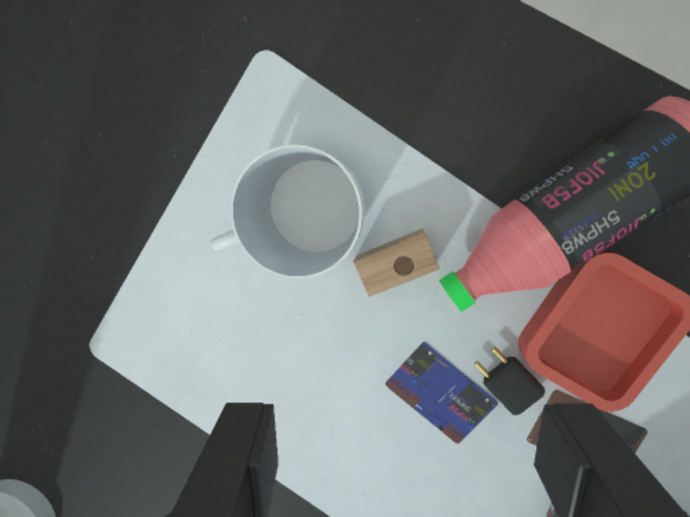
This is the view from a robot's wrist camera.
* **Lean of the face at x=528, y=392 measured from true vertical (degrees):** 88°
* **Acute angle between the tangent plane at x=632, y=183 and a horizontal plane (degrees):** 7°
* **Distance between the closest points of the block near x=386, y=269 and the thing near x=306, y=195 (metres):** 0.011 m
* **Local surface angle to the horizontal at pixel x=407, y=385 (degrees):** 0°
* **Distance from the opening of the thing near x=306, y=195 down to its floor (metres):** 0.079 m
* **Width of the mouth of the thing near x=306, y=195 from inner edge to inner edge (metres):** 0.086 m
